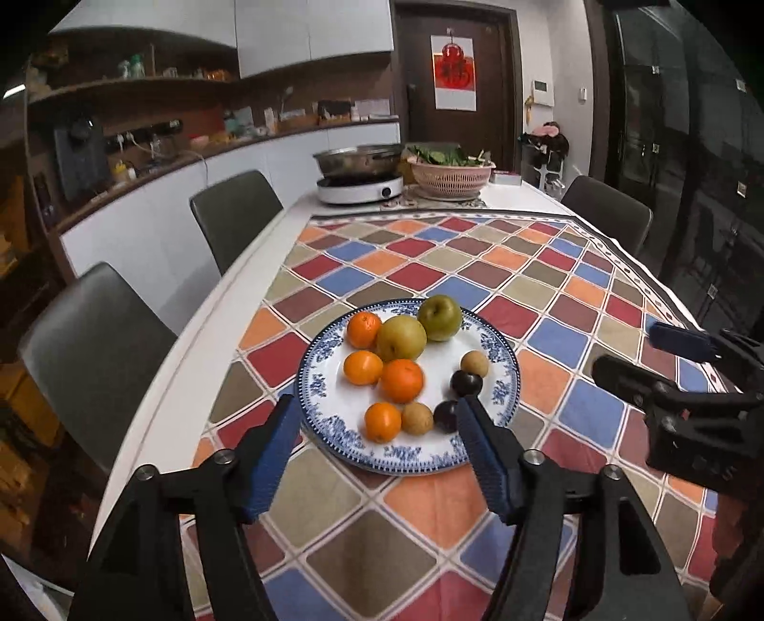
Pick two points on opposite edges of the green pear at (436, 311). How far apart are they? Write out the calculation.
Physical size: about 4.7 cm
Opposite edges: (429, 297), (451, 337)
Size in pixels = sqrt((451 - 429)^2 + (337 - 297)^2) = 46 px
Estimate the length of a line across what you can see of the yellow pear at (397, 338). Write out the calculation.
Physical size: about 5.0 cm
Opposite edges: (375, 341), (426, 335)
Size in pixels = sqrt((426 - 375)^2 + (341 - 335)^2) = 51 px
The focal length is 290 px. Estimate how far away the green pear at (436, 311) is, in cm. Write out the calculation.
Depth = focal length * physical size / size in pixels = 290 * 4.7 / 46 = 29.6 cm
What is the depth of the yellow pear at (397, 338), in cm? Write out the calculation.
Depth = focal length * physical size / size in pixels = 290 * 5.0 / 51 = 28.4 cm
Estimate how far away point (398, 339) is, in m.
0.273
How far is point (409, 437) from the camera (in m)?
0.229
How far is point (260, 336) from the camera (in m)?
0.352
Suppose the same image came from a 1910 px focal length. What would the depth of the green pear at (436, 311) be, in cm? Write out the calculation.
Depth = focal length * physical size / size in pixels = 1910 * 4.7 / 46 = 195.2 cm
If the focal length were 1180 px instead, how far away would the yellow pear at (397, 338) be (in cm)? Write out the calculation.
Depth = focal length * physical size / size in pixels = 1180 * 5.0 / 51 = 115.7 cm
